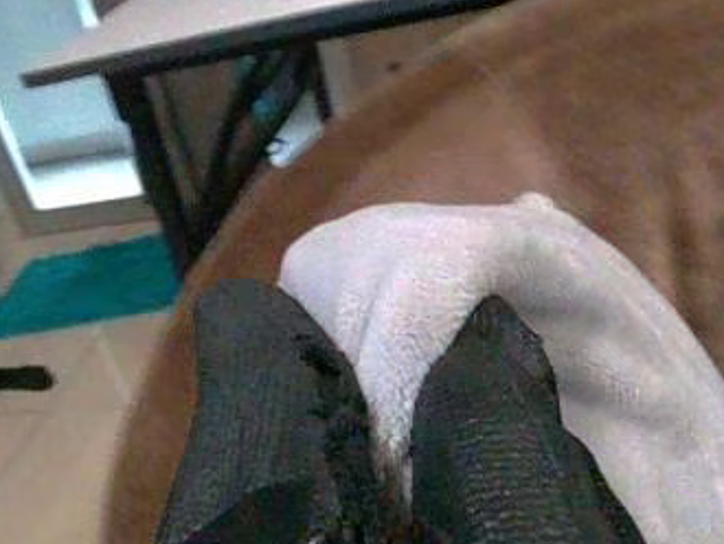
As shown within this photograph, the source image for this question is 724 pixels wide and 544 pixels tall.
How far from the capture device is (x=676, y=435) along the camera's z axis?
0.11m

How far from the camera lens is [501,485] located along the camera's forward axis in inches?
2.47

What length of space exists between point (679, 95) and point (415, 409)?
48.0 centimetres

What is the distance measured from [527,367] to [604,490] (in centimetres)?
1.2

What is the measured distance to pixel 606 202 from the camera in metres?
0.50

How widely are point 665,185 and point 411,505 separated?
0.47 meters

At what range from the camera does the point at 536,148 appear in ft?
1.66

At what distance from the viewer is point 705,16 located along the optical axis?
20.29 inches

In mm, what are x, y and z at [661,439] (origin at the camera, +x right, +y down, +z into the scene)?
(34, 19, 106)

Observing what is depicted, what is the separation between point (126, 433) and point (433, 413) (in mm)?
437

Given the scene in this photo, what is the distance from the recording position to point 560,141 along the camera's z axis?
0.51 m

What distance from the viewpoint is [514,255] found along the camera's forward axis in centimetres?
8.8

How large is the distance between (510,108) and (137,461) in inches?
11.27

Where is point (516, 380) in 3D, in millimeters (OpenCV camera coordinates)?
(12, 9, 71)

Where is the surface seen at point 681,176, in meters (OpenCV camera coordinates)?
(0.174, -0.053, 0.500)

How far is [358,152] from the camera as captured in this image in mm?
522

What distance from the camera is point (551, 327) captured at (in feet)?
0.33
